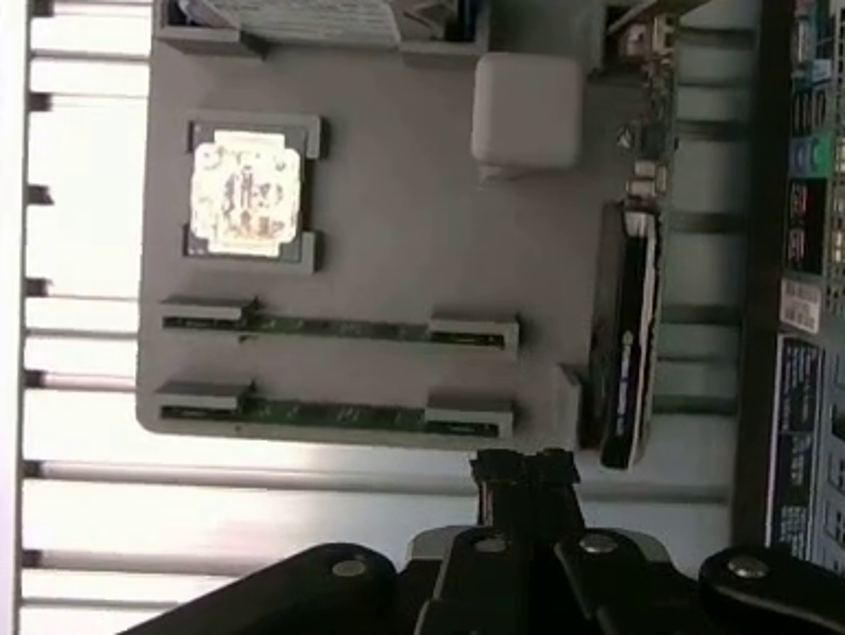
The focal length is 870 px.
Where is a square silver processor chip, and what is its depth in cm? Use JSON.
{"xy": [246, 171], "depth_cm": 34.7}
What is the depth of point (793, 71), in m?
0.346
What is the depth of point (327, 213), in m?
0.360
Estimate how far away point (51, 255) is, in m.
0.370
